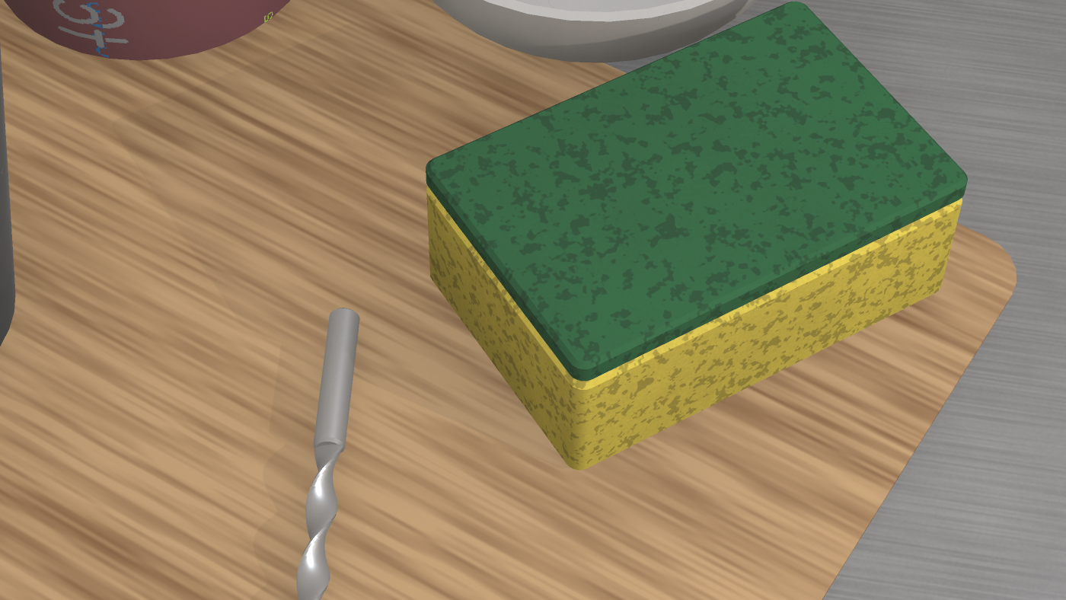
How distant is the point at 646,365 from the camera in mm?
455

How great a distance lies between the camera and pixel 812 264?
1.519ft

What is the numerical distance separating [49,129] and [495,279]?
131mm

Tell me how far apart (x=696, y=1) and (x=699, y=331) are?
0.293 feet

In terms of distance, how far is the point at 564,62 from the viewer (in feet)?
1.799

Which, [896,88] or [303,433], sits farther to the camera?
[896,88]

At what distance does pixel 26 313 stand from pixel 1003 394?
217 millimetres

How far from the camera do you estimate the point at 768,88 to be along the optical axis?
1.608 feet

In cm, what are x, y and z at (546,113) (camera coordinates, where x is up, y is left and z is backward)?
(4.0, -0.3, -48.5)

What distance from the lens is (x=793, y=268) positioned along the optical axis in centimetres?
46.0

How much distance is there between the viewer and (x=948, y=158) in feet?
1.568

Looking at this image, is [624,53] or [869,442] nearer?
[869,442]

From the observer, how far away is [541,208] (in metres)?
0.468

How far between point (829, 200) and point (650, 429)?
61mm

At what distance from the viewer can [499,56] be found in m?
0.549

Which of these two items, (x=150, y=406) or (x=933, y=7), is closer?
(x=150, y=406)

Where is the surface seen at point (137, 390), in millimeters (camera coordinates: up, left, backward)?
(-20, 86, -487)
